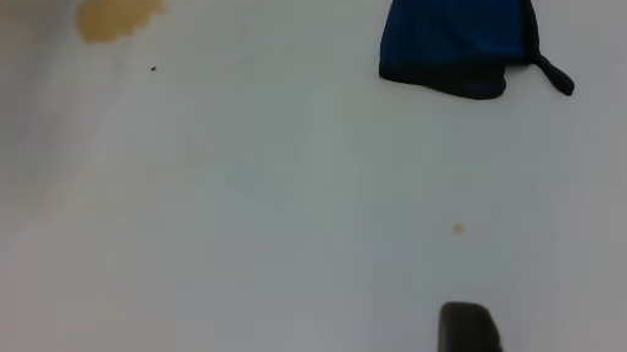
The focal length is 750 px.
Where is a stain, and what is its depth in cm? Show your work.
Position in the image: (121, 11)
Edges: (75, 22), (165, 6)
Size in pixels = √((165 − 75)² + (22 − 6)²) = 91 px
Actual size ≈ 7.3 cm
Depth = focal length × actual size ÷ size in pixels = 750 × 7.3 ÷ 91 = 60.2 cm
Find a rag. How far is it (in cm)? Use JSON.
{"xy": [458, 30], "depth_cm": 59.8}
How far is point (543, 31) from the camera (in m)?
0.61
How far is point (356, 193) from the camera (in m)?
0.53
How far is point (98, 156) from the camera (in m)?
0.55
